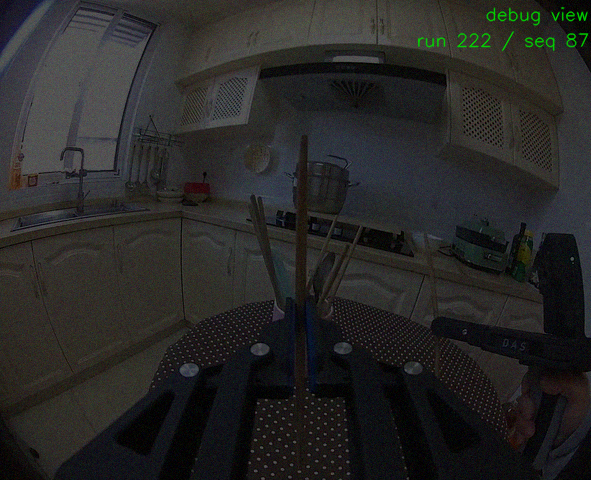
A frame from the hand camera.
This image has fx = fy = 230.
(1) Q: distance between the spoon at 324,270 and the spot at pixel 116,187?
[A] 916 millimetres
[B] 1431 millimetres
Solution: [B]
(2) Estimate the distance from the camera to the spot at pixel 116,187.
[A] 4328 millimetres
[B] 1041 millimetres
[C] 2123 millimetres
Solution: [B]
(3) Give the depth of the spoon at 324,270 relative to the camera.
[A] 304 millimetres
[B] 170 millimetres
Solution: [A]
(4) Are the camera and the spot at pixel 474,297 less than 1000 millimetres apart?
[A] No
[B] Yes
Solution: [B]
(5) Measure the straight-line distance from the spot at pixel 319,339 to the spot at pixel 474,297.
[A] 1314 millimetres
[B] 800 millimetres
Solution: [B]
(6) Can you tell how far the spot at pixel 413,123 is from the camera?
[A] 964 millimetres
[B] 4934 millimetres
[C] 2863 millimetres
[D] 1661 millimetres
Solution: [A]
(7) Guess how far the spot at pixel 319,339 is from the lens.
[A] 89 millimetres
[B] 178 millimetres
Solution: [A]
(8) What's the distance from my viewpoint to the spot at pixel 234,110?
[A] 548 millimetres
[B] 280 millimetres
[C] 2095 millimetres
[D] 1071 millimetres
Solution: [D]
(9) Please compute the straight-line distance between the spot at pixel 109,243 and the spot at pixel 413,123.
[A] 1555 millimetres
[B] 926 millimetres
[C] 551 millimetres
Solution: [A]
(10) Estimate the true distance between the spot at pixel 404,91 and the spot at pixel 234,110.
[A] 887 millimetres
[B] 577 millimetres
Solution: [A]
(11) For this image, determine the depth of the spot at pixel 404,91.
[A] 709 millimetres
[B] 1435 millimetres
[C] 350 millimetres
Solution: [A]
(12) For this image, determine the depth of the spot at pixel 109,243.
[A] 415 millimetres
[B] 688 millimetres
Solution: [B]
